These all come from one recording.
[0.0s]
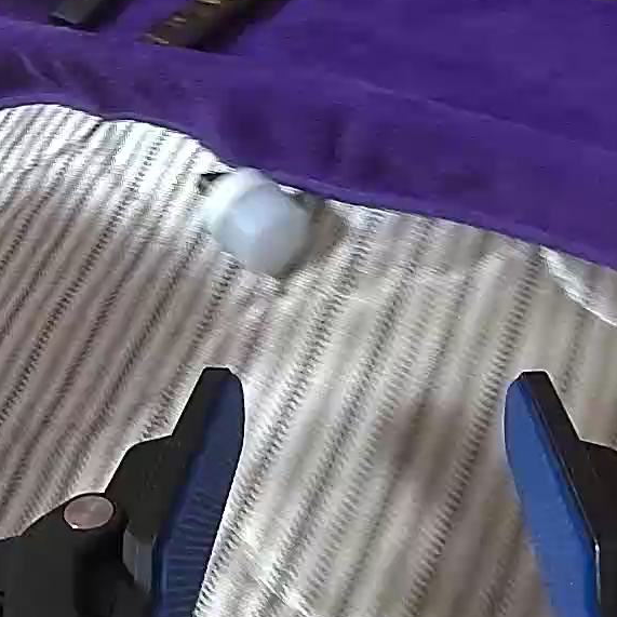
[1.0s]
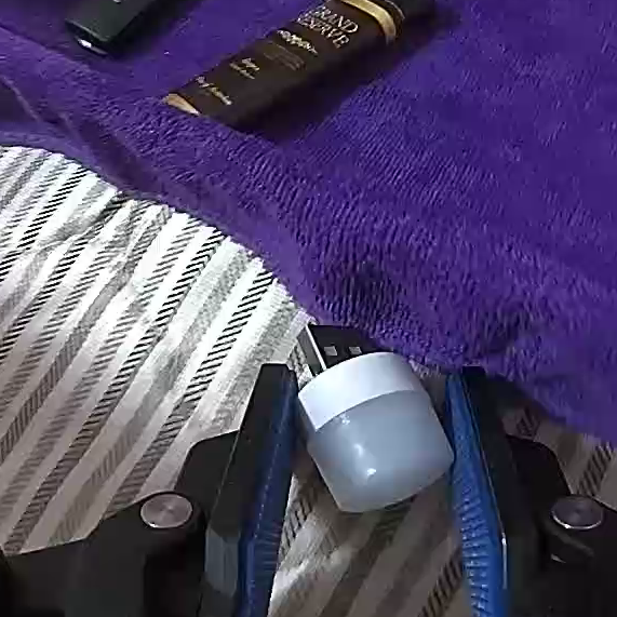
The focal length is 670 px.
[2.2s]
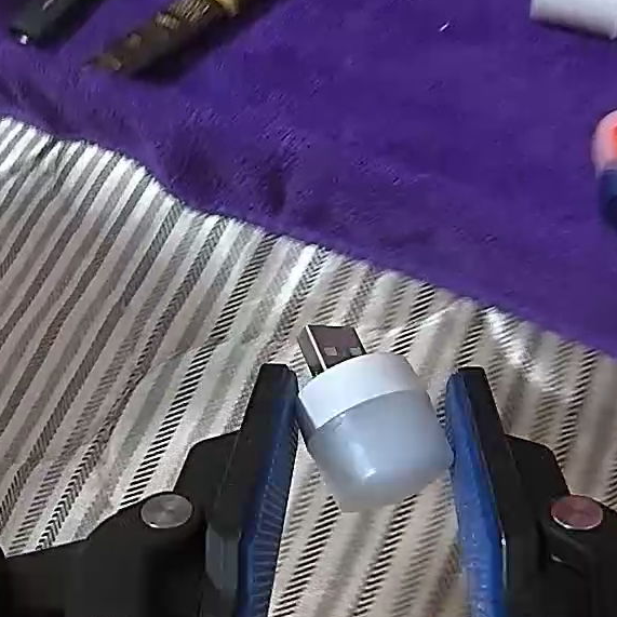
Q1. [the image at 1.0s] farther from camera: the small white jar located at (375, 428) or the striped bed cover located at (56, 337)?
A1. the striped bed cover

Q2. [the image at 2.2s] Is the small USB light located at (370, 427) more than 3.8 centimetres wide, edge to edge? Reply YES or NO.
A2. NO

